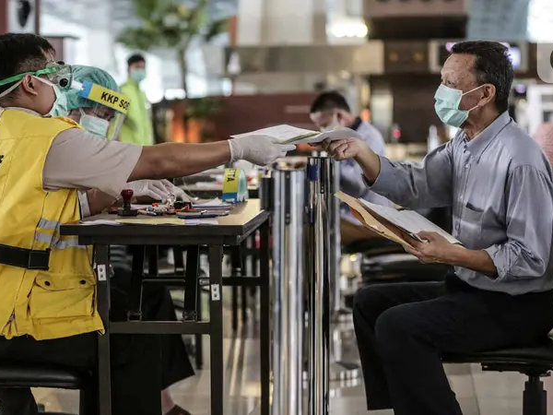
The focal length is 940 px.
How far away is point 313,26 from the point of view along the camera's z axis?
1467 centimetres

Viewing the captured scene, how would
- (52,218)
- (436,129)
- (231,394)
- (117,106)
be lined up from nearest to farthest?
(52,218) < (117,106) < (231,394) < (436,129)

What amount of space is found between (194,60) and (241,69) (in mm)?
5263

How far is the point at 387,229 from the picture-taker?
236 centimetres

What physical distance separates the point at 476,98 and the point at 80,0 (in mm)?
17437

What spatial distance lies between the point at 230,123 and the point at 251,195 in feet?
32.2

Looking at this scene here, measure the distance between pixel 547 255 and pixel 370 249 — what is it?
2.41 metres

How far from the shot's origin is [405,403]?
2.55 m

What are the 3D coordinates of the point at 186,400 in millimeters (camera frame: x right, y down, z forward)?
(-363, 780, 3772)

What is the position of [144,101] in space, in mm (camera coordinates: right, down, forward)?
(-1238, -988, 8732)

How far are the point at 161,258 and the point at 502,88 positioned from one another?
294 cm

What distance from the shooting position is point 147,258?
4172mm

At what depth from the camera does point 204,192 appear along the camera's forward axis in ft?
12.0

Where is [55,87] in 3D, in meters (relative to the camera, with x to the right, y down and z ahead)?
(-0.59, -0.32, 2.49)

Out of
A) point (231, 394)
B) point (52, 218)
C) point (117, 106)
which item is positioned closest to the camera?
point (52, 218)

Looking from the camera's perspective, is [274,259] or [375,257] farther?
[375,257]

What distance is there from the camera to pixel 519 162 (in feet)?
8.47

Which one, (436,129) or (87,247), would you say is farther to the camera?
(436,129)

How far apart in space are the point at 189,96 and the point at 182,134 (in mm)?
574

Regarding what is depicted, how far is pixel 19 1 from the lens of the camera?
1052 cm

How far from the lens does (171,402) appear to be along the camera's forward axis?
11.8 feet

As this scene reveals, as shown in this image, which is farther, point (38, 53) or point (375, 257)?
point (375, 257)

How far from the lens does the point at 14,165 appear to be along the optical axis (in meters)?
2.25
